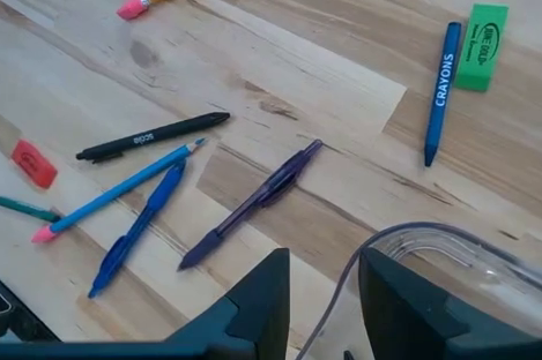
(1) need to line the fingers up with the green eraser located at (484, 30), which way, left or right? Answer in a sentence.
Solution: Relative to my fingers, the green eraser located at (484, 30) is on my right.
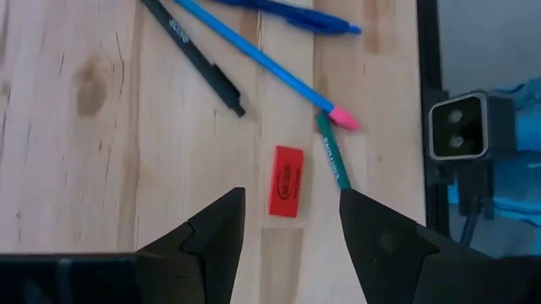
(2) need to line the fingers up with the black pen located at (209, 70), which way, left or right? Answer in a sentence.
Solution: Relative to my fingers, the black pen located at (209, 70) is on my left.
